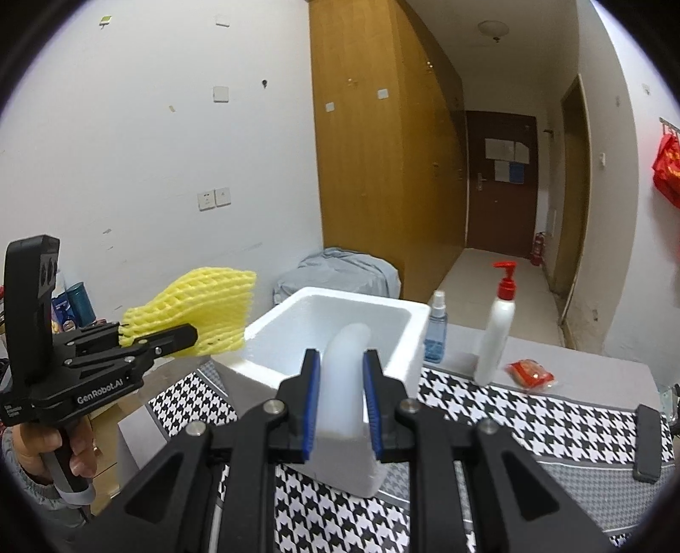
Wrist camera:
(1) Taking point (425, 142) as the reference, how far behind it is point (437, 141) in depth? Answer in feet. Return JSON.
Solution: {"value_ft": 0.8}
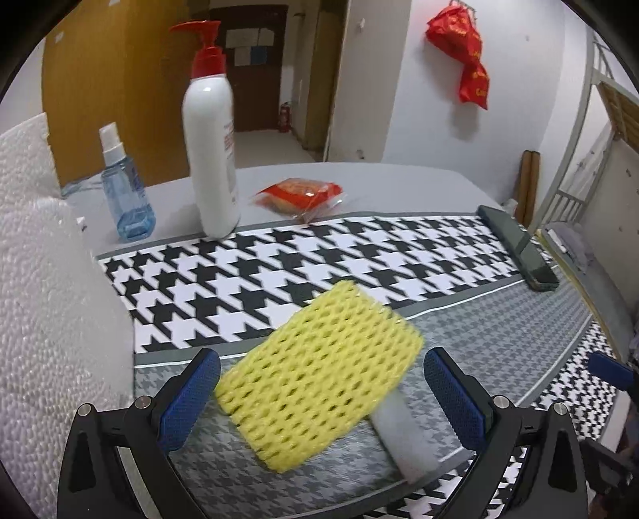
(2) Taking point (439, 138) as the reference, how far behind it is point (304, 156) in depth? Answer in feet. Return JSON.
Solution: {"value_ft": 4.0}
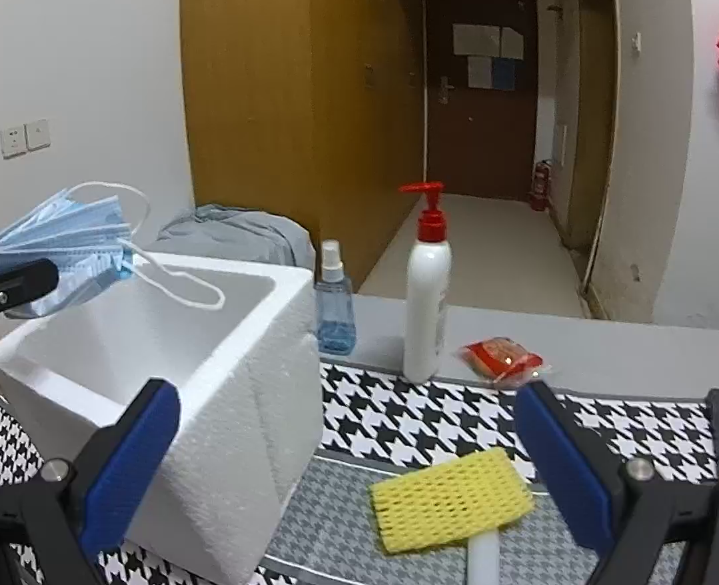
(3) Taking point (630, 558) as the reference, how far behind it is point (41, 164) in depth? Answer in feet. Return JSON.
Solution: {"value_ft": 2.8}
